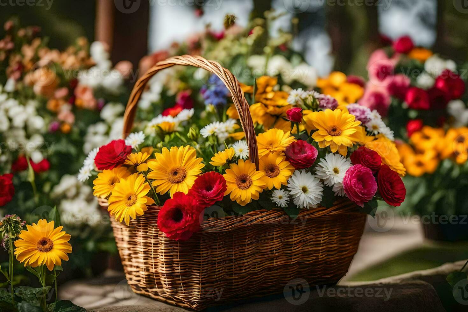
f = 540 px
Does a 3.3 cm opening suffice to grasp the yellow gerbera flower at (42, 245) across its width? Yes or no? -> no
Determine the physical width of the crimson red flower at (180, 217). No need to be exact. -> 7 cm
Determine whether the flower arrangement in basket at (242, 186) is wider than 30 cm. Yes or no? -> yes
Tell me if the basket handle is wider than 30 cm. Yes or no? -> no
